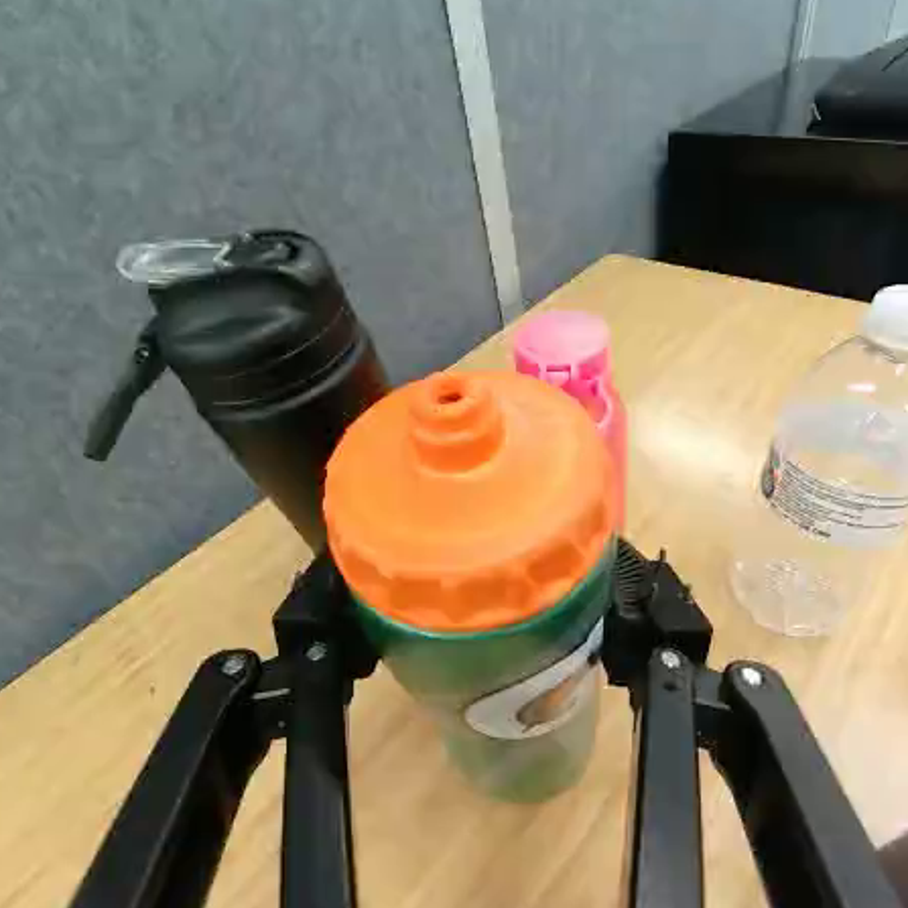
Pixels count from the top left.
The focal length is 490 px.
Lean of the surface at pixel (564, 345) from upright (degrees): 88
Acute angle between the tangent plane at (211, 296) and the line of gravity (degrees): 47
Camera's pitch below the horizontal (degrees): 43
